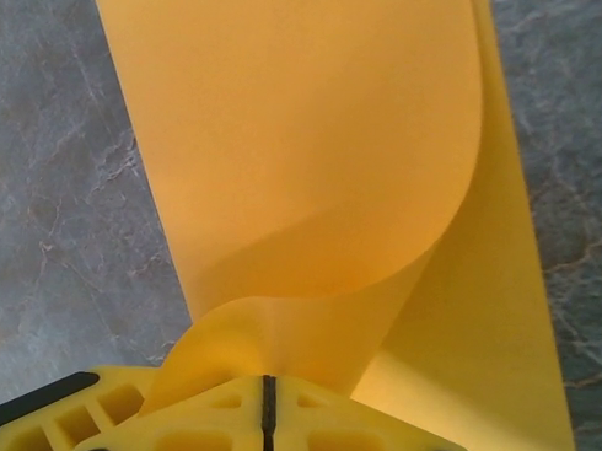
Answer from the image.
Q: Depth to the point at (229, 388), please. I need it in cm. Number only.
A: 8.2
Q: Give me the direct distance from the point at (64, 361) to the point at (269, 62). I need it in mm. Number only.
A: 187
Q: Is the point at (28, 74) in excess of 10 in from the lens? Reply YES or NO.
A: NO
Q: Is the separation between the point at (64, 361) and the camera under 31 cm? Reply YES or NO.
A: YES
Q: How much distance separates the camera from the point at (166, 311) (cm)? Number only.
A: 15.1
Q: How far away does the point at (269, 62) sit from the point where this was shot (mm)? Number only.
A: 98
